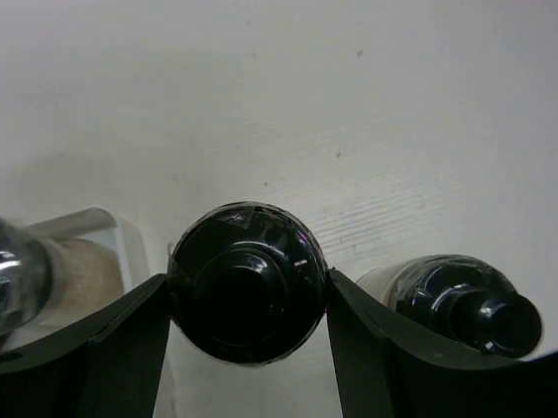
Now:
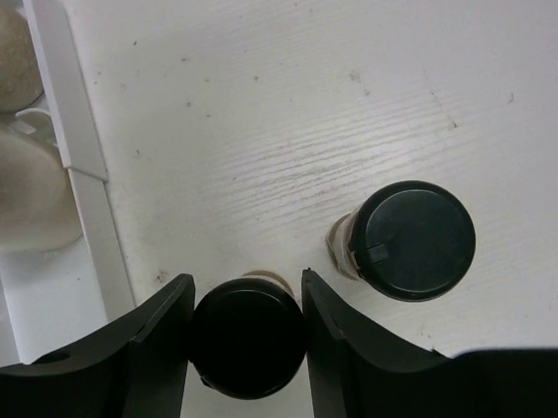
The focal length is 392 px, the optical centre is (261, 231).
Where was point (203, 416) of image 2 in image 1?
out of view
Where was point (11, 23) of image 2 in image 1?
[104, 272]
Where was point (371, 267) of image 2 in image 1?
moved
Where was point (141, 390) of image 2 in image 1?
on the gripper
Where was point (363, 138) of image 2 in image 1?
hidden
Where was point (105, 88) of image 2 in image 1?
hidden
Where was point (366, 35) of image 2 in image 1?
hidden
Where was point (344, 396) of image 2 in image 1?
on the gripper
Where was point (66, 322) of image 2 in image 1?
out of view
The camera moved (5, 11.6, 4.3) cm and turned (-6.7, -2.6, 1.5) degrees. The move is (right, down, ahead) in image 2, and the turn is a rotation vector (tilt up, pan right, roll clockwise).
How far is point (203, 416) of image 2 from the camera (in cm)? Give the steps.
Same point in image 1: out of view, so can't triangulate
Depth ≈ 23.2 cm
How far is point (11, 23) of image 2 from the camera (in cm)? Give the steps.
Same point in image 1: (104, 272)
Lens distortion: small
Corrected for the turn = (104, 272) rotated by (6.7, 2.6, -1.5) degrees = (126, 229)
Disparity in y = 229 - 23 = 206 px
Pixels from centre = 229 - 231 = -2 px
Depth = (focal length * move down - pixels from centre * move ahead) / disparity = (392 * 11.6 - (-2) * 4.3) / 206 = (4547.2 - (-8.6)) / 206 = 4555.8 / 206 = 22.1 cm
